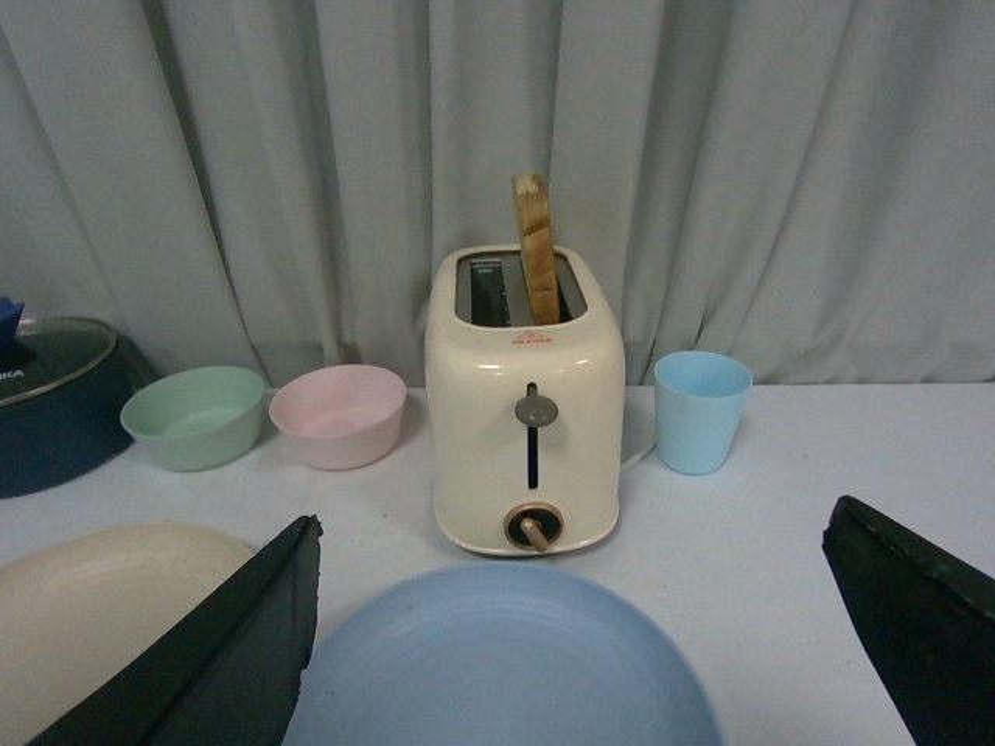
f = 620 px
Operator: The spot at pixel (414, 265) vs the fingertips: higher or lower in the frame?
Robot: Higher.
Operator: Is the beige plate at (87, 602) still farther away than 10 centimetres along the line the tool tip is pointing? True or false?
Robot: True.
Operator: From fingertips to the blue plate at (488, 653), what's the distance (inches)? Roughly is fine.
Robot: 12
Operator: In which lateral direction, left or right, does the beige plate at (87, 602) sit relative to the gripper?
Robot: left
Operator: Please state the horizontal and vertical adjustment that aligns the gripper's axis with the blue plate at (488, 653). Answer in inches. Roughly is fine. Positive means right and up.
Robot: -1, -10
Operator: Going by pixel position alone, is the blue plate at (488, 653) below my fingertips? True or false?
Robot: True.
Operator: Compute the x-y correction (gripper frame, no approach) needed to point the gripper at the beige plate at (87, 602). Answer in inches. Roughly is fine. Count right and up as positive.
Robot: -11, -10
